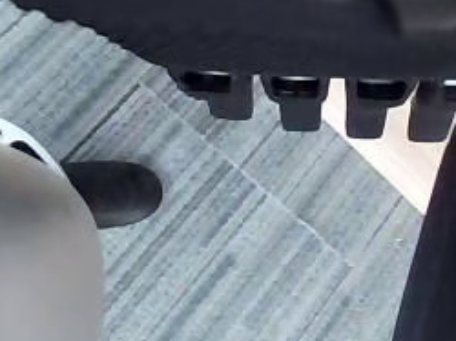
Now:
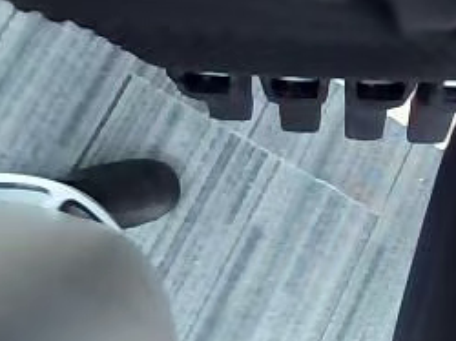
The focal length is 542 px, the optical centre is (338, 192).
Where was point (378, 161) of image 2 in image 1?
[361, 214]
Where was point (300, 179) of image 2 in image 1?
[282, 216]
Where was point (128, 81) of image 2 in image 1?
[135, 89]
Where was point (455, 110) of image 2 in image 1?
on the gripper
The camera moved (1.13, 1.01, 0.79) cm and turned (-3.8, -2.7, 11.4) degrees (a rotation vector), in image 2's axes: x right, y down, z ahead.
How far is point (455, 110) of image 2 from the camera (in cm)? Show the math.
Same point in image 1: it moves with the camera, so can't triangulate
Depth by eye ≈ 11.4 cm
